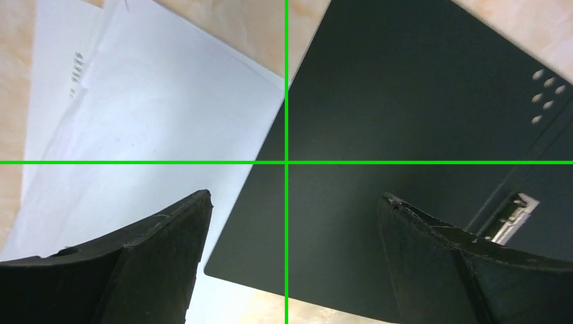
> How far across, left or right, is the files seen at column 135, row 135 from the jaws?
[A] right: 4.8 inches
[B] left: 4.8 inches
B
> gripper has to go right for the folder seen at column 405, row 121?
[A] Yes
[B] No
A
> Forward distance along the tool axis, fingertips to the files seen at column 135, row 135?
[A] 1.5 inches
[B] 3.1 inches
B
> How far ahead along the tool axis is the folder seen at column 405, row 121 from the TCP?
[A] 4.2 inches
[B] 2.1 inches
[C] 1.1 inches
A
